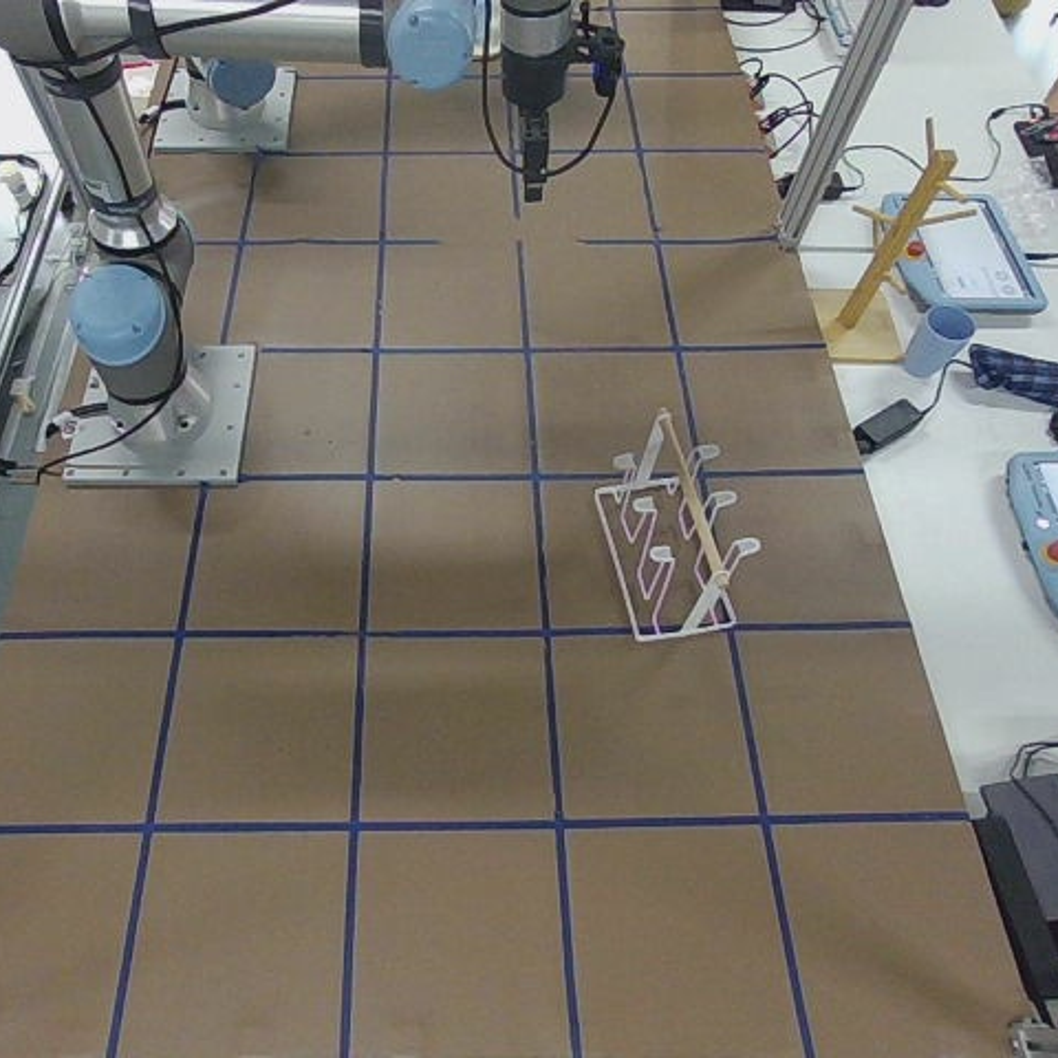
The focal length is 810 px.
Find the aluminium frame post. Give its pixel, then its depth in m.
(876, 45), 1.101 m
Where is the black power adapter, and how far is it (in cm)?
(884, 426), 128.4 cm
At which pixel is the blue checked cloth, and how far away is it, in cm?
(1037, 380), 130.7 cm
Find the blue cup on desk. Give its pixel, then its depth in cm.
(944, 329), 130.6 cm
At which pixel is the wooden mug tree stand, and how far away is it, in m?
(860, 320), 1.391 m
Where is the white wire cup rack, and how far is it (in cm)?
(660, 514), 114.5 cm
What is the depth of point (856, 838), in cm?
93.4
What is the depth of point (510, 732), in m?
0.999
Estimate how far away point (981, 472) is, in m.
1.268
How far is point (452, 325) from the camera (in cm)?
132.2
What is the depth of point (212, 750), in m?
0.990
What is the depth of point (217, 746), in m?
0.993
